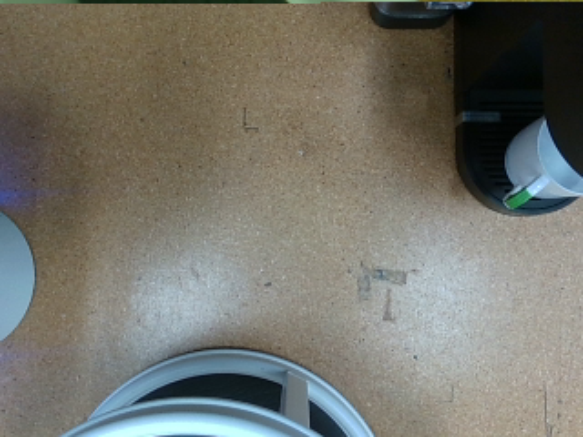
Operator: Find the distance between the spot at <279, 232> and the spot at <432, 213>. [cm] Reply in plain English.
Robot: Estimated: 14.2 cm.
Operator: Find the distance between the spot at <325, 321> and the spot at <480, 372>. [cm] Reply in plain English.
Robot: Estimated: 14.7 cm.
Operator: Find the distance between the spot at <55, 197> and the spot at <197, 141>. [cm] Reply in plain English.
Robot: Estimated: 14.1 cm.
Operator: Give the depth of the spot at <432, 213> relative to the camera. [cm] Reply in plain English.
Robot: That's 51.5 cm.
